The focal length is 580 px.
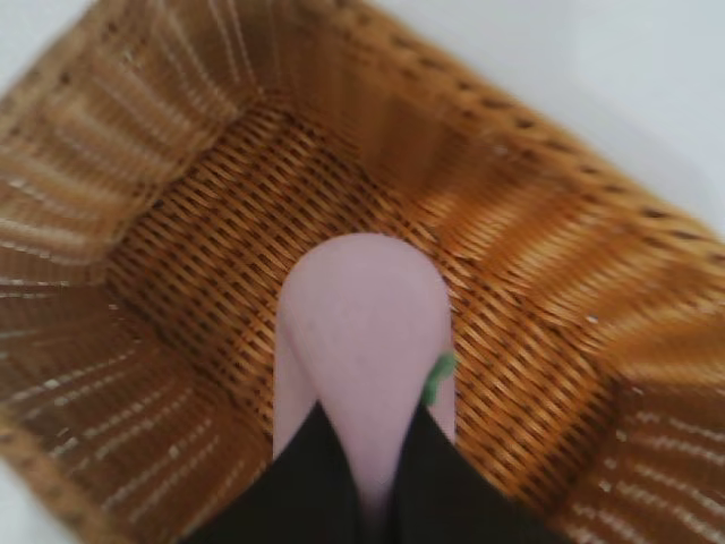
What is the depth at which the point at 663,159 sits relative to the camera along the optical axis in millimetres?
178

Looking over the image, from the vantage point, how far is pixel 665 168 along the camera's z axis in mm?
178
